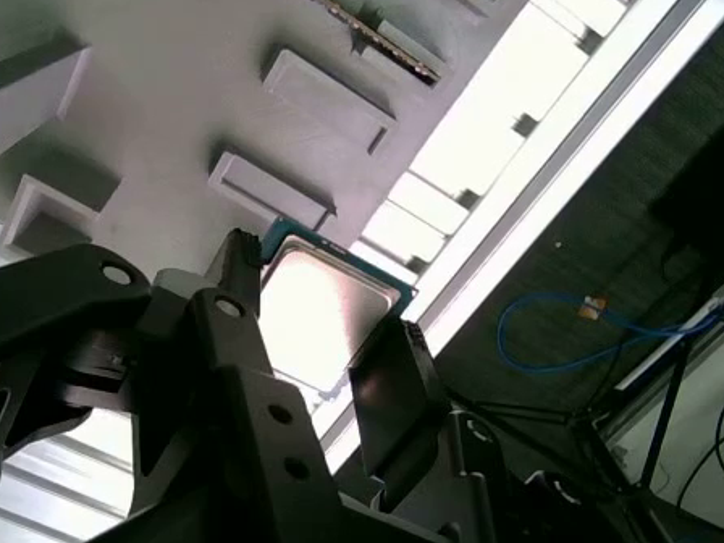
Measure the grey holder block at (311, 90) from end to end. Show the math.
Actual span: about 5.5 cm
Edges: (272, 65), (384, 136)
Span in pixels = sqrt((384 - 272)^2 + (136 - 65)^2) = 133 px
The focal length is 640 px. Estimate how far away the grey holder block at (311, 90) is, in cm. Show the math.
Distance = focal length * actual span / span in pixels = 640 * 5.5 / 133 = 26.5 cm
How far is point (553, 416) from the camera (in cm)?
138.6
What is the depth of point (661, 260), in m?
1.224
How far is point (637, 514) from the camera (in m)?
1.083
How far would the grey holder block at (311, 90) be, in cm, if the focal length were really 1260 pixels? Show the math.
Distance = focal length * actual span / span in pixels = 1260 * 5.5 / 133 = 52.1 cm
